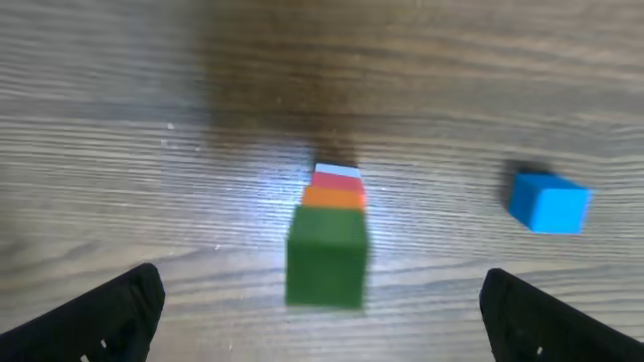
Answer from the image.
How wide does the hand have to open to take the green cube at pixel x=324, y=255?
2.5 centimetres

Okay, the blue cube at pixel x=548, y=202 versus the green cube at pixel x=324, y=255: which one's closer to the camera?
the green cube

The green cube at pixel x=324, y=255 to the blue cube at pixel x=548, y=202, how far?
13.9 centimetres

